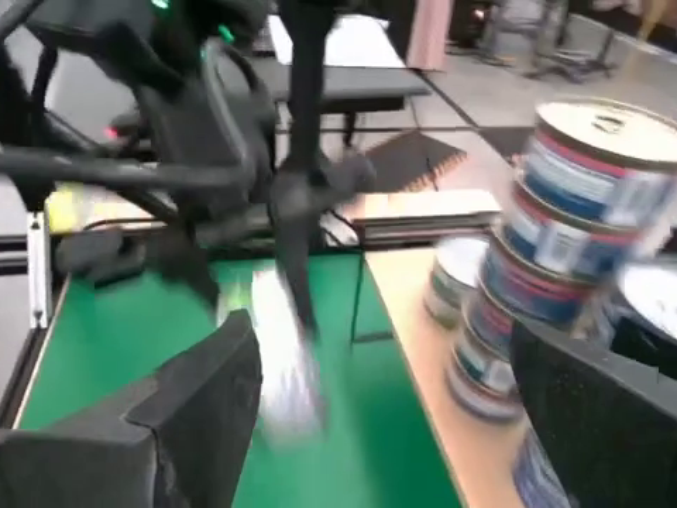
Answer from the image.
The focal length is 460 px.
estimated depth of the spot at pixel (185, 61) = 24.5cm.
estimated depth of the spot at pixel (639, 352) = 21.8cm.
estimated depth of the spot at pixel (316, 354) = 60.0cm.
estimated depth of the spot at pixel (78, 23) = 20.9cm.
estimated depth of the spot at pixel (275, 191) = 27.5cm.
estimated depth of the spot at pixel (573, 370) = 8.1cm.
